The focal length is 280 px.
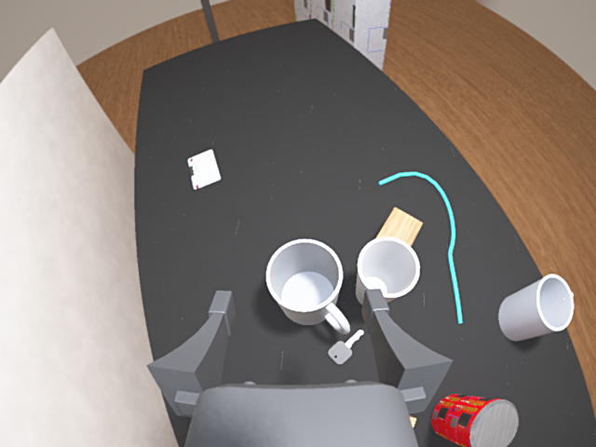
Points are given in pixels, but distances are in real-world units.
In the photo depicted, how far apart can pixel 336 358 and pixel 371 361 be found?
0.158 feet

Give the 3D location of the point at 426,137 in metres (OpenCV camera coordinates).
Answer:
(0.269, -0.180, 0.528)

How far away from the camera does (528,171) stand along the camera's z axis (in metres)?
1.366

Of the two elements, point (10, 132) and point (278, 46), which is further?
point (278, 46)

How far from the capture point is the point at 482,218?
432mm

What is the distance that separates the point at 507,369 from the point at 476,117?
6.106 ft

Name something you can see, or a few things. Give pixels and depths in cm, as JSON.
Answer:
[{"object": "can", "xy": [475, 421], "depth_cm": 19.6}, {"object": "cup", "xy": [386, 268], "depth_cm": 36.2}, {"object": "card", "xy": [203, 169], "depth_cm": 52.6}, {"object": "key", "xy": [343, 349], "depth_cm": 35.4}, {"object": "block", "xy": [400, 227], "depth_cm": 37.4}, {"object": "mug", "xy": [307, 283], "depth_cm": 40.2}]

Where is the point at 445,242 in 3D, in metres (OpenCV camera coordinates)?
(0.241, 0.031, 0.418)

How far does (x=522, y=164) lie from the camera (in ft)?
4.579

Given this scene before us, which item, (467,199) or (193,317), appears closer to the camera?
(193,317)

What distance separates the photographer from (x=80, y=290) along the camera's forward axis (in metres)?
0.500

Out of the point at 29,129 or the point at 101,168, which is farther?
the point at 101,168

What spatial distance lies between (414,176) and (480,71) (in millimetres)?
2400

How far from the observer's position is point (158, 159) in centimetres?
55.5

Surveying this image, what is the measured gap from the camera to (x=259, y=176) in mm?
507

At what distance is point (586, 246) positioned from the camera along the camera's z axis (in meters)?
1.087

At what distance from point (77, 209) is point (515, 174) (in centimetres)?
208.8

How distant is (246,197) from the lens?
487mm
